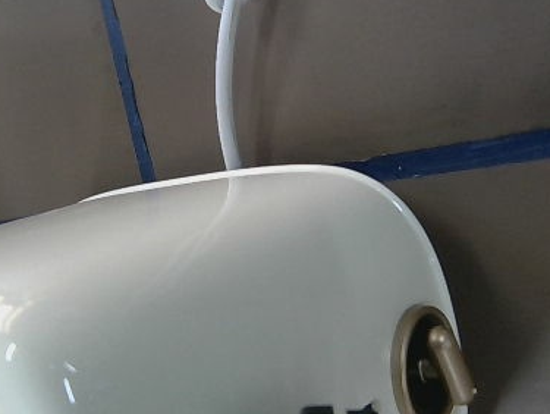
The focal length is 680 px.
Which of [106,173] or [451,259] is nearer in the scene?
[451,259]

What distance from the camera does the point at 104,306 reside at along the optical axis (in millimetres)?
161

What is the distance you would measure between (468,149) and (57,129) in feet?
0.784

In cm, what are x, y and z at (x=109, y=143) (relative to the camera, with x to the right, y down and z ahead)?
(-8.6, -3.3, 35.6)

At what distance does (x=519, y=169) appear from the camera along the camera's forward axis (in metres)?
0.226

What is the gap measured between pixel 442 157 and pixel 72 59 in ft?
0.696

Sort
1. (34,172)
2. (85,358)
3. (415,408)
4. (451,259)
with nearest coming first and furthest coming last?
(85,358) → (415,408) → (451,259) → (34,172)

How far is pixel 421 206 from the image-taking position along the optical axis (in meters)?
0.251

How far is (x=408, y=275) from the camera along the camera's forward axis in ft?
0.731

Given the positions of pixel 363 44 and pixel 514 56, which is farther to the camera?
pixel 363 44

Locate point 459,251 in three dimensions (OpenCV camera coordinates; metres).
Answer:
(0.068, 0.016, 0.246)

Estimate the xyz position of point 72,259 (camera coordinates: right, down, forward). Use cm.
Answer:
(-5.3, 1.4, 17.9)

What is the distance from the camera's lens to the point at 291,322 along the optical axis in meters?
0.180

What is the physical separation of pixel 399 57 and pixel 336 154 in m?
0.047

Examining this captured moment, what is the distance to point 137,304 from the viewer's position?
16.3cm

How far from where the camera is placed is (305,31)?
26.6 centimetres

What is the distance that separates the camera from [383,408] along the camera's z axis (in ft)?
0.652

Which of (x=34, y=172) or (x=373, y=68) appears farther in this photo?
(x=34, y=172)

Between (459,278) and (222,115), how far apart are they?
0.115 m

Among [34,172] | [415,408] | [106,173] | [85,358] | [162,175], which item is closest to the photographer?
[85,358]

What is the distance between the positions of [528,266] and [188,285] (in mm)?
124

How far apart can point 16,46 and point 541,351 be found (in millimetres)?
317

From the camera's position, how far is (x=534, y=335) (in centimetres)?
23.6
